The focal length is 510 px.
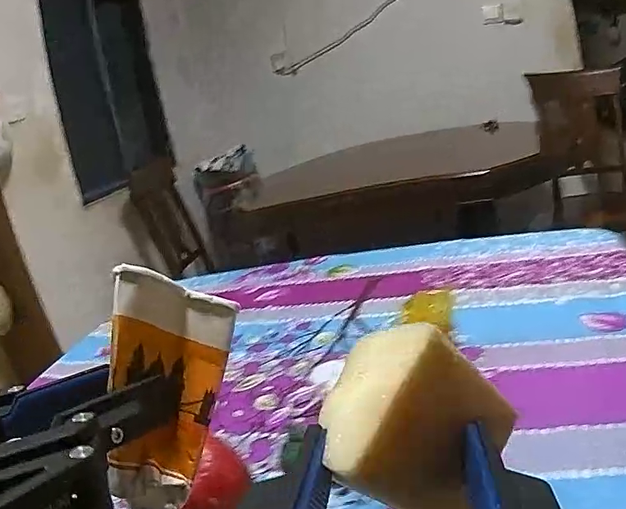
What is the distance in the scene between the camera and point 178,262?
2.07 m

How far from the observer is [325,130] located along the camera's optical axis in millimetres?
2358

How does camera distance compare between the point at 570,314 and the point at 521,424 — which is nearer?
the point at 521,424

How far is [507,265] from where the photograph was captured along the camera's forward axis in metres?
0.56

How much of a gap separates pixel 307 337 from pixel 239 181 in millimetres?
1899

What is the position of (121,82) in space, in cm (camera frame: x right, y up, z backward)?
(-93.6, 83.0, -219.3)

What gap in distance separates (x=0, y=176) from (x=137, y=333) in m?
1.58

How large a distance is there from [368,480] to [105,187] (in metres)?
2.09

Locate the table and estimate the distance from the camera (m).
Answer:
(601, 351), 0.342 m

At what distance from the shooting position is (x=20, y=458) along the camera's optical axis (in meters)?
0.11

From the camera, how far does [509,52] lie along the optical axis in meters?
1.94

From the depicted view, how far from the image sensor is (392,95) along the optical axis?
7.204ft

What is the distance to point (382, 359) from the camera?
116 millimetres

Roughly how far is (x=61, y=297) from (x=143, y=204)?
0.51m

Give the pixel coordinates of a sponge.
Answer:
(413,417)

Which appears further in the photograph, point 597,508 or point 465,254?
point 465,254

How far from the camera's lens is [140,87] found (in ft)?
7.68

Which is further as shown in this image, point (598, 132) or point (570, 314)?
point (598, 132)

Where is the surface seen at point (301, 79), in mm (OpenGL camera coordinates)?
(-77, 838, -2318)
